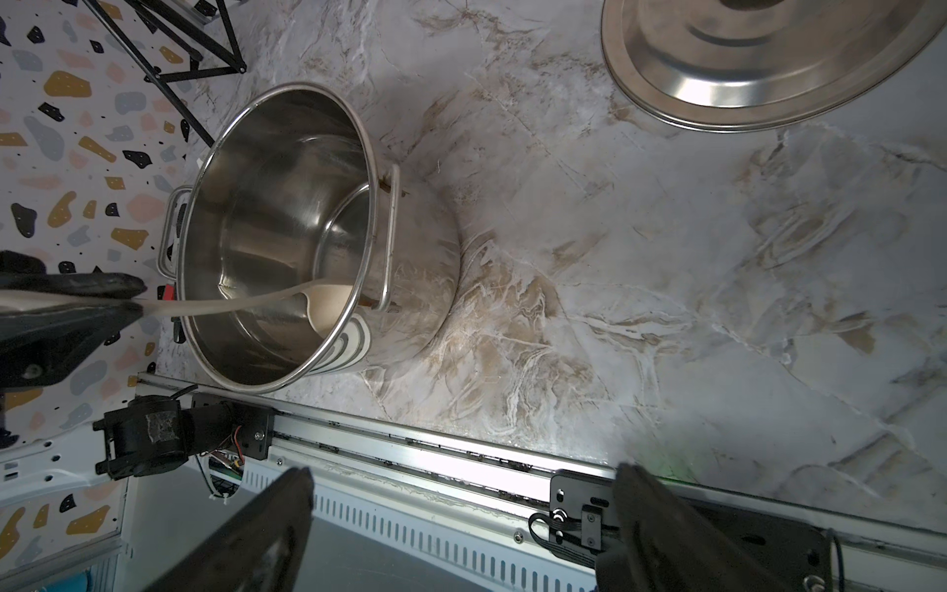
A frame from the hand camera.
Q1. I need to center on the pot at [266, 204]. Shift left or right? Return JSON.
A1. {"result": "left"}

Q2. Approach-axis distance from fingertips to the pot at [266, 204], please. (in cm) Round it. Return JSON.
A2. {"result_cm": 35}

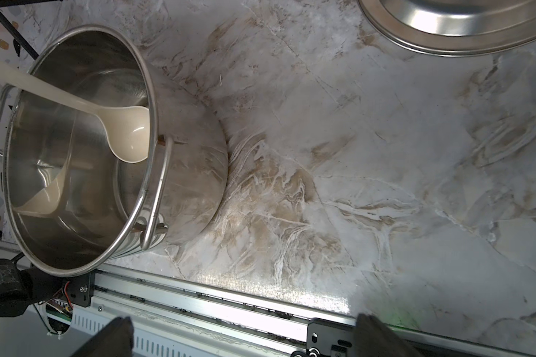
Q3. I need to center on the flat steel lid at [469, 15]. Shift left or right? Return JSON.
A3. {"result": "right"}

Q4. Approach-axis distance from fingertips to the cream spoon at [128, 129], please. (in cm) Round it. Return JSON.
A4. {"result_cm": 29}

